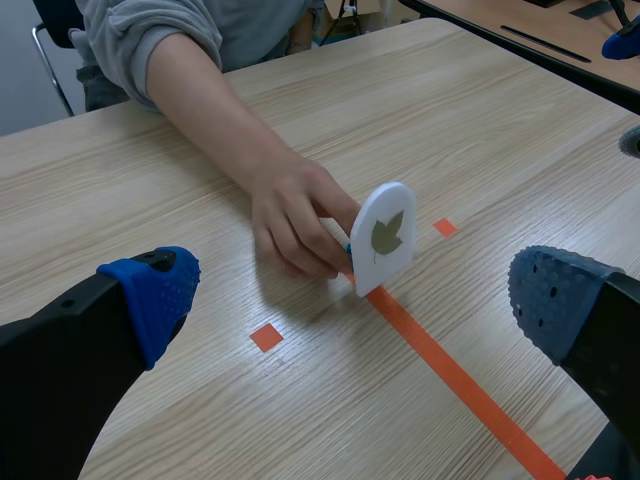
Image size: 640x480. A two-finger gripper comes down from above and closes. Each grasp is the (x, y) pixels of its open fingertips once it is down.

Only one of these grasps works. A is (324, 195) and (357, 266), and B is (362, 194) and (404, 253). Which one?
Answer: B

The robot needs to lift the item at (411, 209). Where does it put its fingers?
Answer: [[329, 247], [425, 200]]

